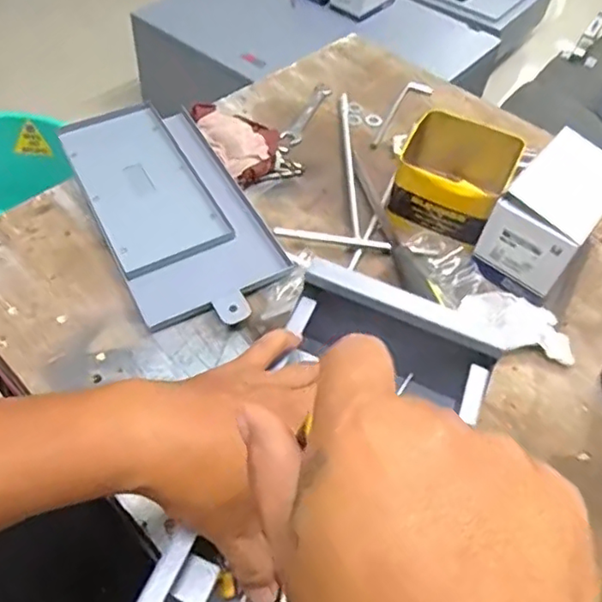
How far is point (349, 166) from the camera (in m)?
0.708
